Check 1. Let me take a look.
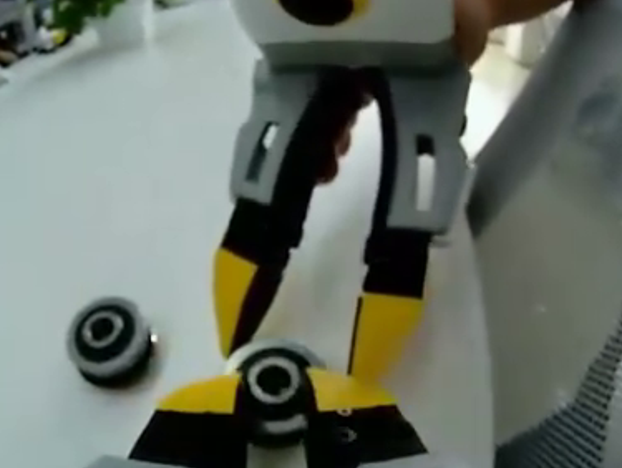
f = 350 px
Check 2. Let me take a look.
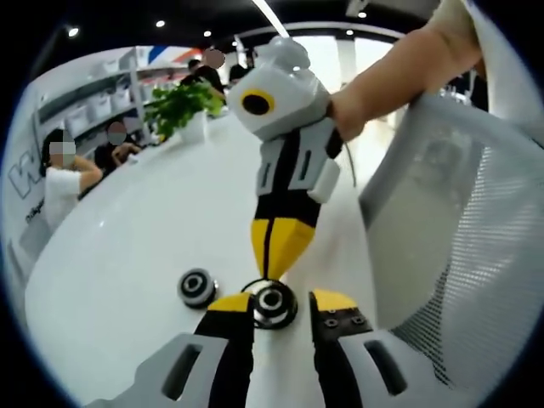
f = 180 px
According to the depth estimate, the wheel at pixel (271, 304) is one hundred thirty-six millimetres from the camera.
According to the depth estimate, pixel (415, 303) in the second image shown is seven hundred eighty millimetres from the camera.
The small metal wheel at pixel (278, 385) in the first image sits one hundred twenty-six millimetres from the camera.
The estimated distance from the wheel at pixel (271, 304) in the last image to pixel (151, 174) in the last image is five hundred eighty-five millimetres.
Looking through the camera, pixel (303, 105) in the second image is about one hundred eighteen millimetres away.
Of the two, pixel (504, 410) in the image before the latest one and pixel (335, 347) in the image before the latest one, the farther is pixel (504, 410) in the image before the latest one.
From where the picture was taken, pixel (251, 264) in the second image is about one hundred ninety-four millimetres away.
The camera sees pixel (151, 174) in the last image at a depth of four hundred ninety-three millimetres.
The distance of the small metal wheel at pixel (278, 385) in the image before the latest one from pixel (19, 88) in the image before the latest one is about eight hundred millimetres.
